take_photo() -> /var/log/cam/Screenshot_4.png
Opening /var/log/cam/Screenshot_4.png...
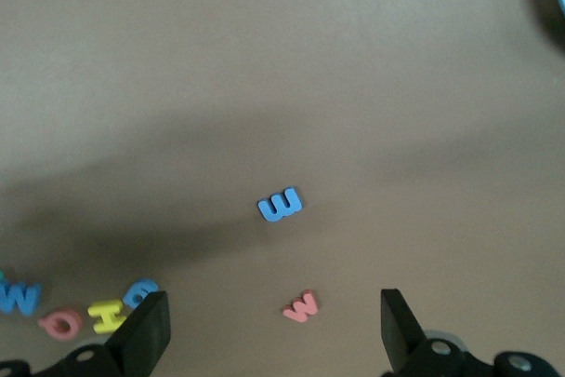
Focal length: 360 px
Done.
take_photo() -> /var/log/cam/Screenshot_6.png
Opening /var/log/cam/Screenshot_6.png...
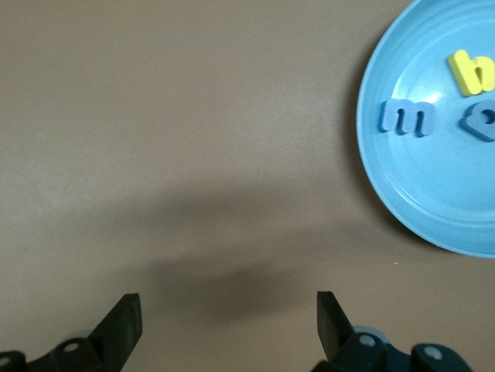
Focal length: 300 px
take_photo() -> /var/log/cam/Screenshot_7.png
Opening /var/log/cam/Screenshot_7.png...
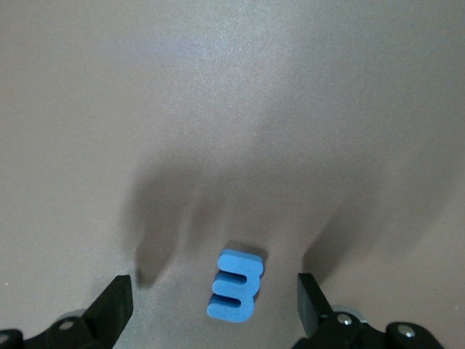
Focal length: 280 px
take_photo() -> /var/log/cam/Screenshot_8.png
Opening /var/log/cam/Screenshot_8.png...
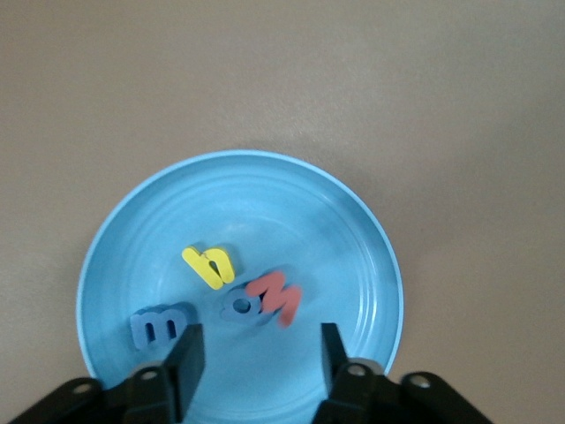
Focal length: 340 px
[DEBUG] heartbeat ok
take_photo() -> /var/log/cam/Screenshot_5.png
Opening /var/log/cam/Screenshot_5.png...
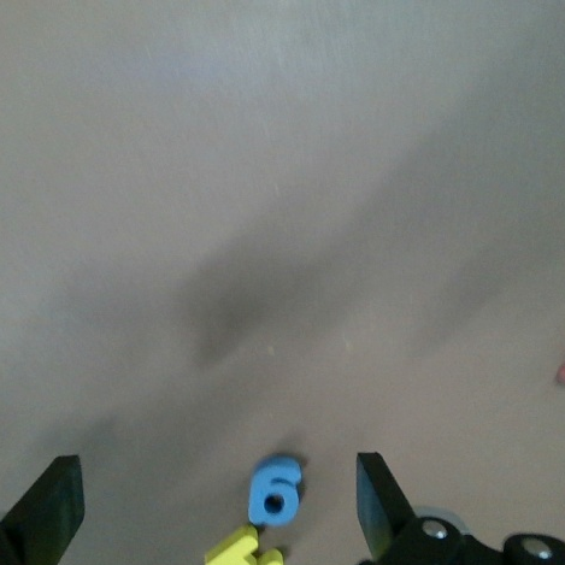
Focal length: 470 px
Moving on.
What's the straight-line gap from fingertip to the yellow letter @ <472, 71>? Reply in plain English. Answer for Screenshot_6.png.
225mm in a straight line.
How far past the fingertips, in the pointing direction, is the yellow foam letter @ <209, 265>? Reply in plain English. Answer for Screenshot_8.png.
57mm or so.
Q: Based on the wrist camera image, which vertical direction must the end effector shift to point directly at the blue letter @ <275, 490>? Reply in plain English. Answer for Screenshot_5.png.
Camera frame says down.
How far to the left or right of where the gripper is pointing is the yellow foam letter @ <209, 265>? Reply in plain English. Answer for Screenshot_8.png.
That's 36mm to the left.
